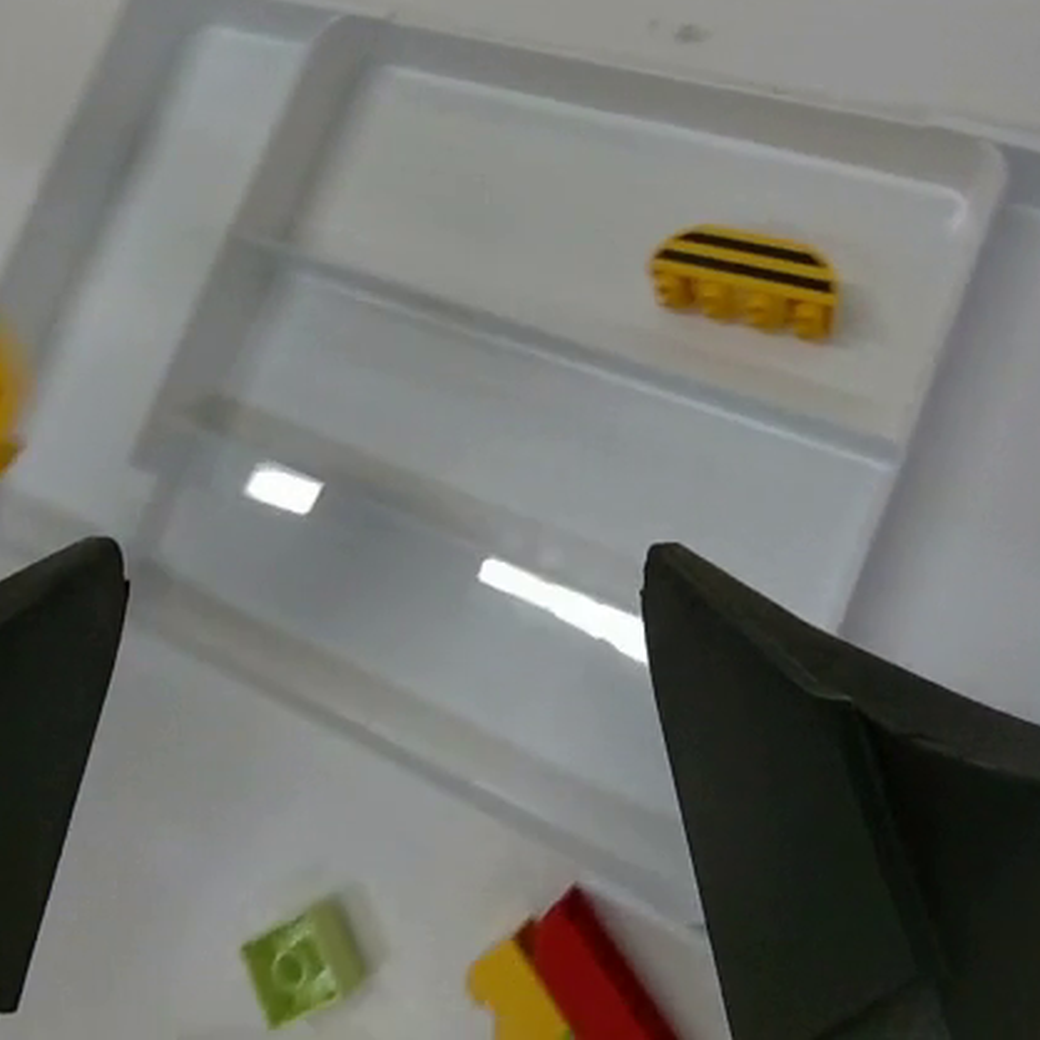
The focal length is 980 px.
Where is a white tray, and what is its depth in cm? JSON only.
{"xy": [337, 245], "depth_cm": 41.7}
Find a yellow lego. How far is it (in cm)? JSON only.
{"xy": [775, 282], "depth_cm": 32.5}
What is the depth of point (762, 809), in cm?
9.8
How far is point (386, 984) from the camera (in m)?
0.35
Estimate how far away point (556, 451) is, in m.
0.37
